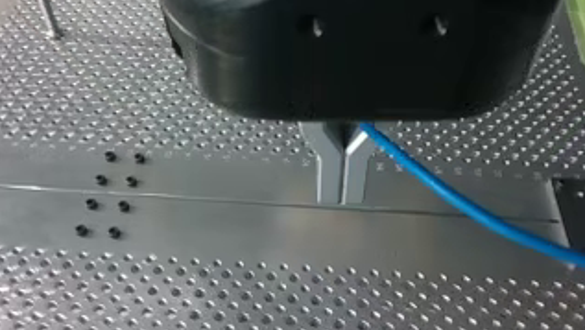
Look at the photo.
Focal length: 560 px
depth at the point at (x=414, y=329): 466 mm.
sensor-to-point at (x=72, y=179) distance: 560 mm.
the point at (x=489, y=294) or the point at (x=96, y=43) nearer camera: The point at (x=489, y=294).
